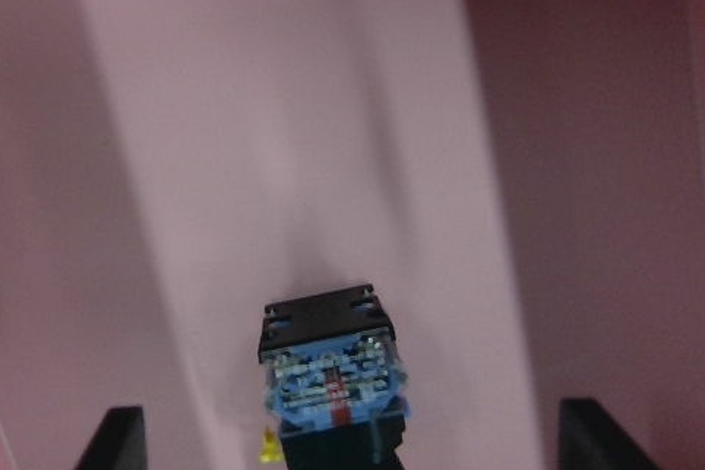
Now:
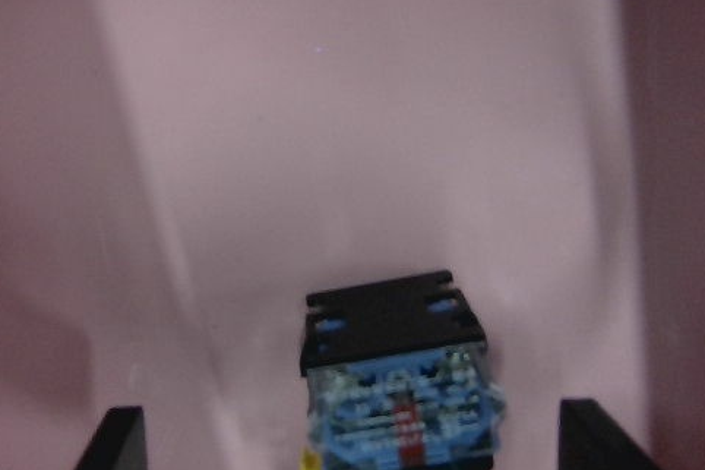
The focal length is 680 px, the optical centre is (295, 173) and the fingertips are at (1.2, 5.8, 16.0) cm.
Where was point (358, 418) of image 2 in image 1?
[300, 389]
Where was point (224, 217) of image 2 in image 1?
[202, 251]
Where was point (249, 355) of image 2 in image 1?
[221, 355]
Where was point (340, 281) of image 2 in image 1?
[290, 295]
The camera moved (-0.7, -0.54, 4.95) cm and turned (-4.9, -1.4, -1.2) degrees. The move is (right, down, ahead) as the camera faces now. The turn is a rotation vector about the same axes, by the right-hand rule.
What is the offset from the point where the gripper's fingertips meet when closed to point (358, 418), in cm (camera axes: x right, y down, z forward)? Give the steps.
Match in image 1: (300, 389)
Lens distortion: small
With the camera's turn undone = (300, 389) rotated by (4.9, 1.4, 1.2) degrees = (313, 327)
Disparity in y = 327 - 418 = -91 px
Pixels from centre = 327 - 173 = 154 px
Depth = (focal length × move down - pixels from centre × move ahead) / disparity = (680 × (-0.54) - 154 × 4.95) / (-91) = (-367.2 - 762.3) / (-91) = -1129.5 / (-91) = 12.4 cm
Right of the camera = (x - centre x) × depth / focal length = (358 - 295) × 12.4 / 680 = 1.1 cm
Down from the camera = (y - centre y) × depth / focal length = (418 - 173) × 12.4 / 680 = 4.5 cm
From the fingertips = (right, down, depth) - fingertips = (1.1, 4.5, 12.4) - (1.2, 5.8, 16.0) = (-0.1, -1.3, -3.6) cm
Between the fingers? maybe
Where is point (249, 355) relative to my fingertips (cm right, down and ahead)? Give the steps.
Match in image 1: (221, 355)
Lens distortion: small
With the camera's turn undone = (221, 355) rotated by (4.9, 1.4, 1.2) degrees = (236, 292)
Disparity in y = 292 - 355 = -63 px
Pixels from centre = 292 - 173 = 119 px
Depth = (focal length × move down - pixels from centre × move ahead) / disparity = (680 × (-0.54) - 119 × 4.95) / (-63) = (-367.2 - 589.05) / (-63) = -956.25 / (-63) = 15.2 cm
Right of the camera = (x - centre x) × depth / focal length = (249 - 295) × 15.2 / 680 = -1.0 cm
Down from the camera = (y - centre y) × depth / focal length = (355 - 173) × 15.2 / 680 = 4.1 cm
From the fingertips = (right, down, depth) - fingertips = (-1.0, 4.1, 15.2) - (1.2, 5.8, 16.0) = (-2.2, -1.7, -0.8) cm
Between the fingers? no
